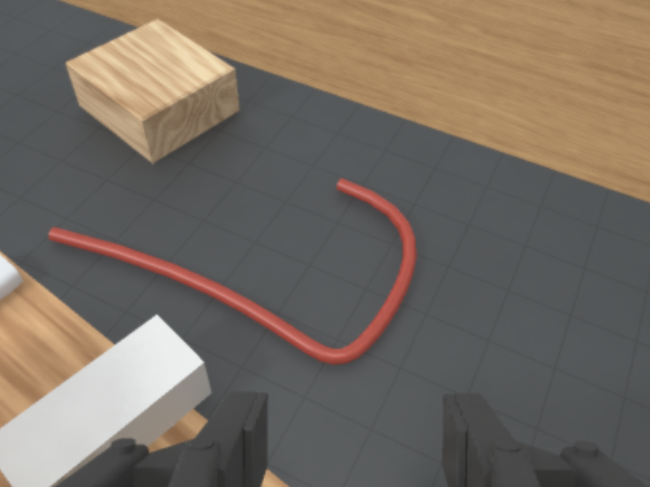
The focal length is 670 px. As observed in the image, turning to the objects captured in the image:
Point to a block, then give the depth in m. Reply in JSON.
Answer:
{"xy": [101, 410], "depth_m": 0.217}

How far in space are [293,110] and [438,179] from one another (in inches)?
3.32

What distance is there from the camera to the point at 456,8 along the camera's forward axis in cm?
184.2

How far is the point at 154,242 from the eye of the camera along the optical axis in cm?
28.7

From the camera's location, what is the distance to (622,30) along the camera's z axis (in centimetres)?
179.0

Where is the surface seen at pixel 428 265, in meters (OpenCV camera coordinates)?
(0.044, 0.009, 0.280)

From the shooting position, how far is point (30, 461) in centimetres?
20.7

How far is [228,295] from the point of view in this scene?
26.4 centimetres

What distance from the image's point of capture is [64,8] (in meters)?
0.396

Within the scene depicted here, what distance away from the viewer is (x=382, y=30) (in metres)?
1.768

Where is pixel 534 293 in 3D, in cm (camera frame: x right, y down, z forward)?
(8.6, 2.1, 27.2)

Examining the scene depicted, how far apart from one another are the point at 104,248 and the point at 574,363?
19.1 centimetres

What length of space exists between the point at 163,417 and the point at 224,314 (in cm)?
4.9

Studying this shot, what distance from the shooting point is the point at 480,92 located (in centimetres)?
160.8
